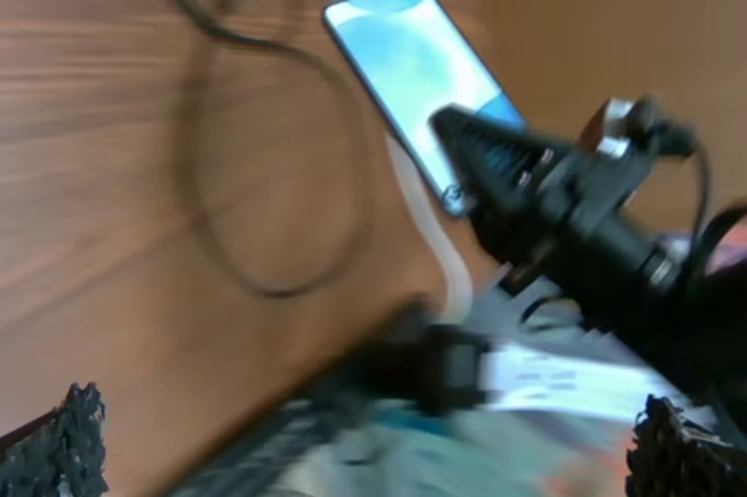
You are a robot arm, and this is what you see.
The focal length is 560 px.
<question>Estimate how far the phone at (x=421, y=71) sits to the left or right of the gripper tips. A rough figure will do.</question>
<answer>I'd say 3 centimeters to the right.</answer>
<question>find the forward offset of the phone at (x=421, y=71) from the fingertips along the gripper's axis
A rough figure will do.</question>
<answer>Around 28 centimeters forward.</answer>
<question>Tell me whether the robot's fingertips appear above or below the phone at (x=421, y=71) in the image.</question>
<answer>In the image, the robot's fingertips are below the phone at (x=421, y=71).</answer>
